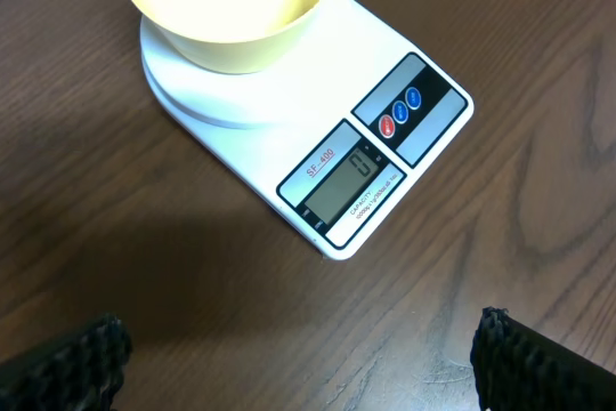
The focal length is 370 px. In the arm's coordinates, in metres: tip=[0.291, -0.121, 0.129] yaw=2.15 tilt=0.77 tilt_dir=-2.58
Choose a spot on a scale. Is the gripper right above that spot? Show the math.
Scale: pixel (330, 127)
Going straight down, the gripper lands at: (296, 331)
Error right in the picture: about 0.019 m
Error up in the picture: about 0.125 m
Picture right, in the arm's axes = (cos(yaw), sin(yaw)) = (cos(2.15), sin(2.15)) = (-0.547, 0.837)
Picture up, in the arm's axes = (-sin(yaw), cos(yaw)) = (-0.837, -0.547)
Move = error right * picture right + error up * picture up = 0.019 * (-0.547, 0.837) + 0.125 * (-0.837, -0.547) = (-0.115, -0.052) m
New position = tip + move = (0.291, -0.121) + (-0.115, -0.052) = (0.176, -0.173) m
Distance to move = sqrt((-0.115)^2 + (-0.052)^2) = 0.126 m
Lined up (within 0.02 m)? 0.126 >= 0.02, so no
